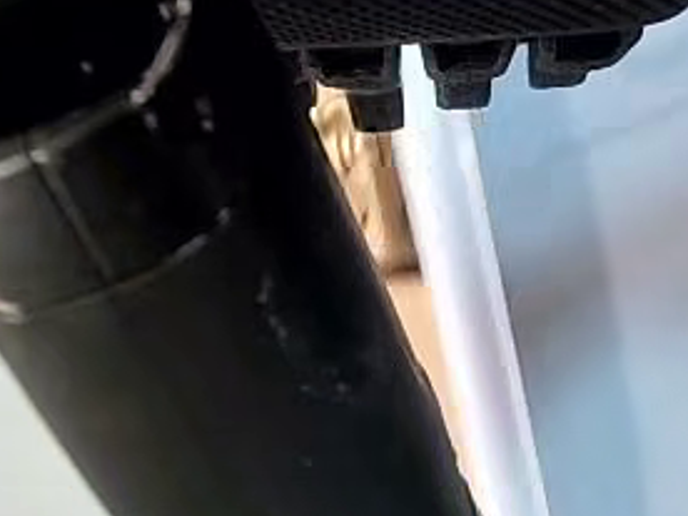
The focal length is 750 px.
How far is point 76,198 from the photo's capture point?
0.193 feet

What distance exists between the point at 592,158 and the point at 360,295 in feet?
1.22

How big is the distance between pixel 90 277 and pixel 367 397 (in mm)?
27

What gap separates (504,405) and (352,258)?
292mm

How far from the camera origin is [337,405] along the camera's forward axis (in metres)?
0.07

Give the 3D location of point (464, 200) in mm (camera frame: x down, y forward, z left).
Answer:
(-26, 345, -55)

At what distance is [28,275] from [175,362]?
13 mm

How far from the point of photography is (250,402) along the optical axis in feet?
0.22

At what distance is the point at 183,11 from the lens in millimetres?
60

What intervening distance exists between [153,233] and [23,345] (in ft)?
0.05

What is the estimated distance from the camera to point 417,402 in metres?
0.08

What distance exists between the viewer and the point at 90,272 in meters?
0.06

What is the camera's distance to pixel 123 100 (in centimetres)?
5.8

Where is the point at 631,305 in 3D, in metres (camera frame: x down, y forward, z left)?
(0.027, 0.423, -0.165)

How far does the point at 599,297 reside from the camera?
1.334 ft

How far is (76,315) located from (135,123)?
17 millimetres

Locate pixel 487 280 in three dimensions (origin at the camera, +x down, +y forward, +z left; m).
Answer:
(0.011, 0.348, -0.067)

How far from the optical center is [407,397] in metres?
0.08
